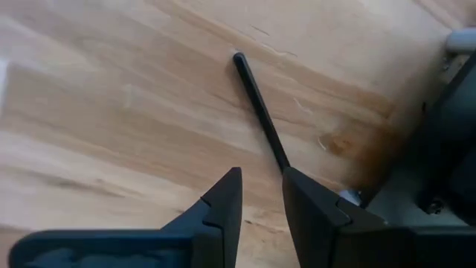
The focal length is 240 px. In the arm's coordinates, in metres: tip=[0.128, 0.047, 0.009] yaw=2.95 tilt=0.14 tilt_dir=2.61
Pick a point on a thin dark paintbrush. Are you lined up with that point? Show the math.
Thin dark paintbrush: at (259, 112)
Going straight down, the gripper lands at: (256, 149)
Error right in the picture: about 0.001 m
Error up in the picture: about 0.022 m
Picture right, in the arm's axes = (cos(yaw), sin(yaw)) = (cos(2.95), sin(2.95)) = (-0.982, 0.190)
Picture up, in the arm's axes = (-sin(yaw), cos(yaw)) = (-0.190, -0.982)
Move = error right * picture right + error up * picture up = 0.001 * (-0.982, 0.190) + 0.022 * (-0.190, -0.982) = (-0.005, -0.021) m
Goal = tip + move = (0.128, 0.047) + (-0.005, -0.021) = (0.123, 0.026) m
Length of the move = sqrt((-0.005)^2 + (-0.021)^2) = 0.022 m
Lined up (within 0.02 m)? 0.022 >= 0.02, so no
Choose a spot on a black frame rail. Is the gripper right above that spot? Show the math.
Black frame rail: at (454, 112)
Going straight down, the gripper lands at: (256, 149)
Error right in the picture: about 0.094 m
Error up in the picture: about 0.023 m
Picture right, in the arm's axes = (cos(yaw), sin(yaw)) = (cos(2.95), sin(2.95)) = (-0.982, 0.190)
Picture up, in the arm's axes = (-sin(yaw), cos(yaw)) = (-0.190, -0.982)
Move = error right * picture right + error up * picture up = 0.094 * (-0.982, 0.190) + 0.023 * (-0.190, -0.982) = (-0.097, -0.005) m
Goal = tip + move = (0.128, 0.047) + (-0.097, -0.005) = (0.031, 0.042) m
Length of the move = sqrt((-0.097)^2 + (-0.005)^2) = 0.097 m
Lined up (within 0.02 m)? 0.097 >= 0.02, so no
